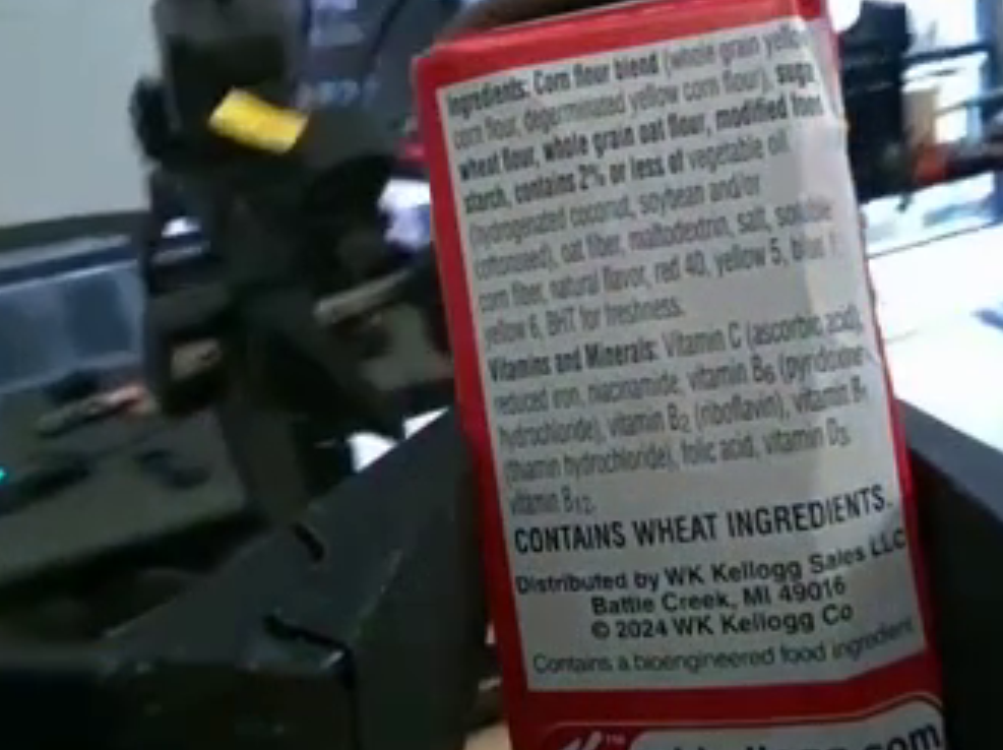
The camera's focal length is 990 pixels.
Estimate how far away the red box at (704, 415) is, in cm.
8.6
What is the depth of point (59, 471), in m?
1.120
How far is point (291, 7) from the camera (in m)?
0.457
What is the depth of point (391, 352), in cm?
44.8
